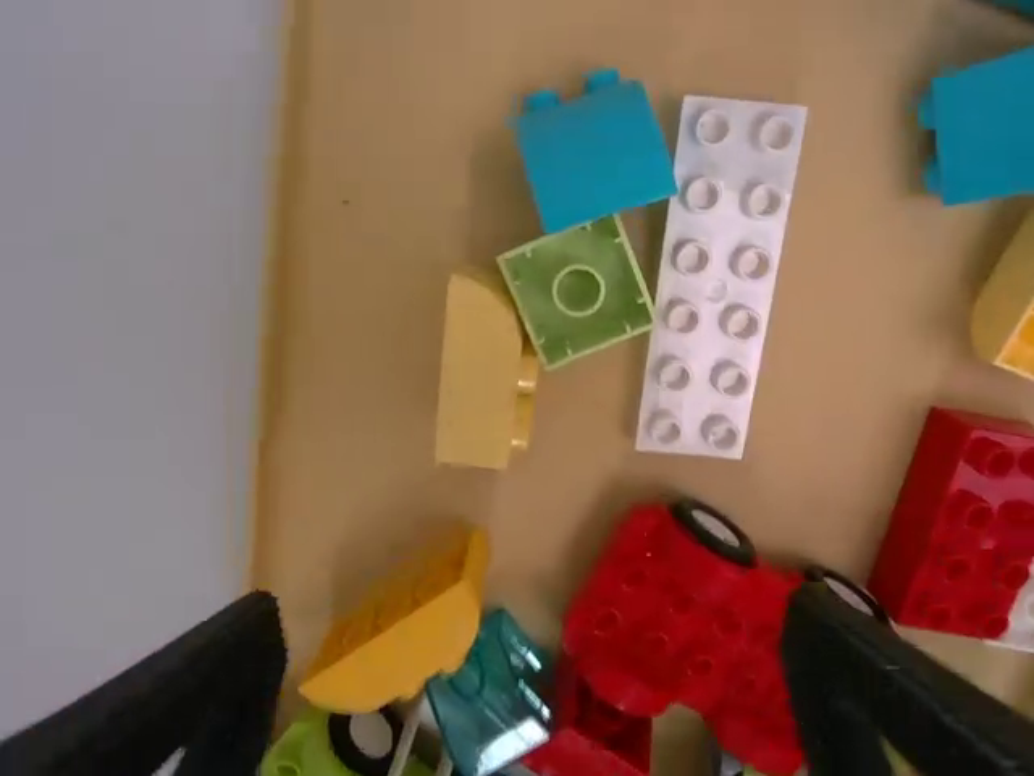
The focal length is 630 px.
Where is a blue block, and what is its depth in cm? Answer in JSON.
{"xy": [593, 149], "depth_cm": 15.0}
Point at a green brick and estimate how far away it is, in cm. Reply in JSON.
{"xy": [575, 283], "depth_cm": 16.4}
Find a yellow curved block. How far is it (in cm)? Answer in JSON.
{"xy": [411, 631], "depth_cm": 18.4}
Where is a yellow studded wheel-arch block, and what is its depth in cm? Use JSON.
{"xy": [1004, 311], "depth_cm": 16.7}
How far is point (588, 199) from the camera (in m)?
0.149
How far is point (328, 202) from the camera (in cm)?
18.1
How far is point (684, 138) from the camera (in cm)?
16.3
